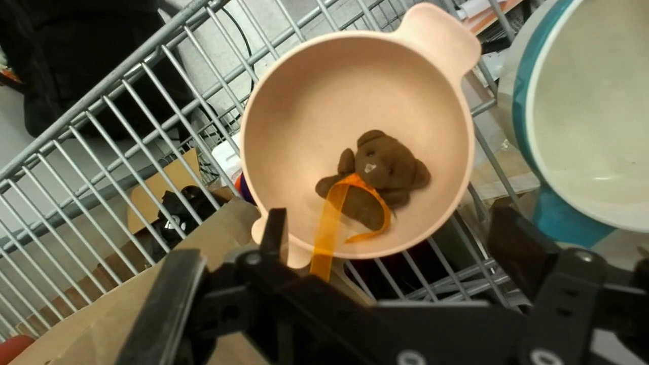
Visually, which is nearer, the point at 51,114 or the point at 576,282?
the point at 576,282

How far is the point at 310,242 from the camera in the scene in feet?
0.643

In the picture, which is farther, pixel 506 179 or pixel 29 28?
pixel 29 28

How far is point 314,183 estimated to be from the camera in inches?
9.00

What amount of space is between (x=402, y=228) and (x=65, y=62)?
684mm

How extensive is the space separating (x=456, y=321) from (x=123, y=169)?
0.928 meters

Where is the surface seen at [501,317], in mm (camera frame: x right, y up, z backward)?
(44, -33, -91)

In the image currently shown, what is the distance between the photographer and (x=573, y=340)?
73mm

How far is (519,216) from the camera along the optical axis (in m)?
0.145

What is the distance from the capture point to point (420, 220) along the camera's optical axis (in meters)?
0.192

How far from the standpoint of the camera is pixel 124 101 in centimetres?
72.7

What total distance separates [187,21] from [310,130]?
0.108m

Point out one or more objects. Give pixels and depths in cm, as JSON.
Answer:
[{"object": "bear plushie", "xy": [387, 170], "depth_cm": 20.2}, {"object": "pink bowl", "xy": [298, 102], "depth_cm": 21.1}, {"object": "orange ribbon", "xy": [329, 218], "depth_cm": 21.0}]

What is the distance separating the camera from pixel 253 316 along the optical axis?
117 mm

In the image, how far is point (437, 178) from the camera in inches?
7.79

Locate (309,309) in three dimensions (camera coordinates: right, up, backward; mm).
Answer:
(-3, -29, -85)

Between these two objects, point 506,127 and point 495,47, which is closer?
point 506,127

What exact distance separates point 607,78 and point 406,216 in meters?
0.126
